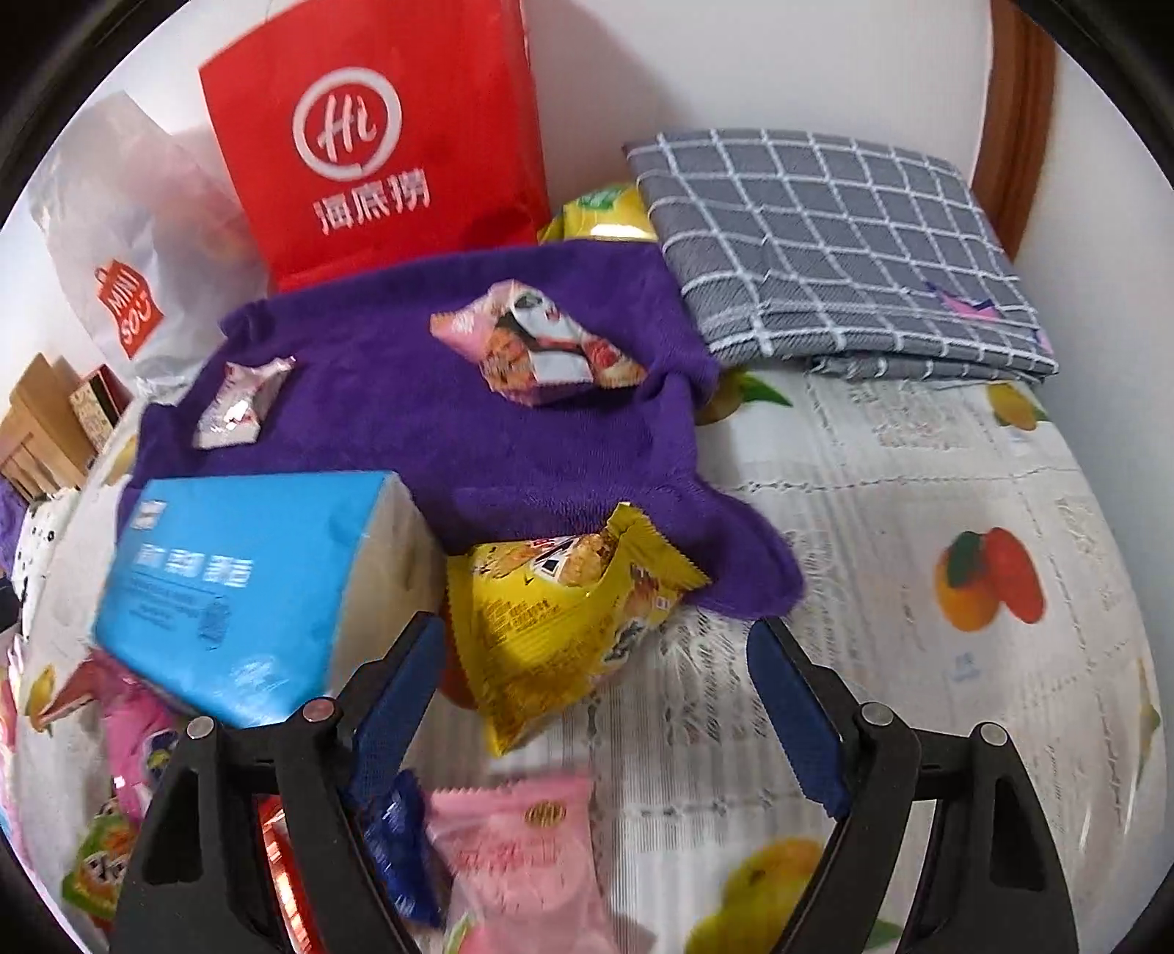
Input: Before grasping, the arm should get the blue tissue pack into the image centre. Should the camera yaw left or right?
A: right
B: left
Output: B: left
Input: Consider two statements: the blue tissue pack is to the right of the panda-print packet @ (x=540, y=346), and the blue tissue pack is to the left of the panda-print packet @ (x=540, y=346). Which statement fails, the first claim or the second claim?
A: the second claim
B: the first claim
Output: B: the first claim
